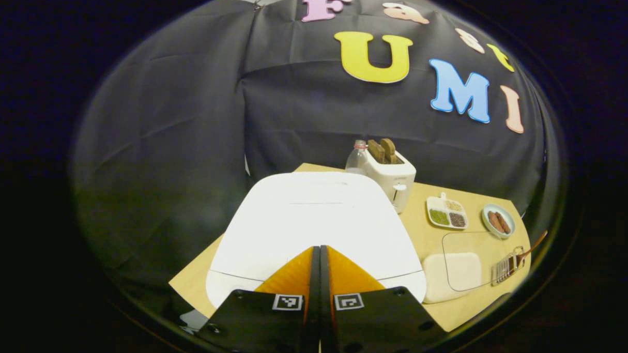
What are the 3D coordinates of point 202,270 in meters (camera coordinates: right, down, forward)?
(-0.261, 0.245, 0.257)

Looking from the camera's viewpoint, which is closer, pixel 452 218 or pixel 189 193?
pixel 452 218

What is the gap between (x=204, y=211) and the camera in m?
0.697

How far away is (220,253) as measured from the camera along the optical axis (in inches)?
6.11

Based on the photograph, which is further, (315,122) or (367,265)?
(315,122)

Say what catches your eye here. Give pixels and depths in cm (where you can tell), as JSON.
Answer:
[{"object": "bottle", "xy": [355, 159], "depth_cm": 46.6}, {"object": "white rice cooker", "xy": [313, 221]}, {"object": "white toaster", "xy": [392, 175], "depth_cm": 40.5}]

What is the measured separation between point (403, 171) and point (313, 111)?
52.0cm

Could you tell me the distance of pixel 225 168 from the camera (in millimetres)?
789

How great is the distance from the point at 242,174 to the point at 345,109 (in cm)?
69.1

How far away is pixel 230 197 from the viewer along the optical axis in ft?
2.794

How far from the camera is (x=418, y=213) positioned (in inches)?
18.15

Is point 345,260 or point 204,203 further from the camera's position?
point 204,203

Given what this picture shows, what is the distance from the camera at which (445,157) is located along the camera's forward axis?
2.035 feet

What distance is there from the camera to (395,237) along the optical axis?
0.587ft

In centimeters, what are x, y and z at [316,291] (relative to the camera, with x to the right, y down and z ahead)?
(0.1, 8.1, 7.9)

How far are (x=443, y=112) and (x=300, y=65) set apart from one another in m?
0.715

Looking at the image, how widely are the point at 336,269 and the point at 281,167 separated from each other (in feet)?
2.834

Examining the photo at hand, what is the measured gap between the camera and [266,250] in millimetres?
169
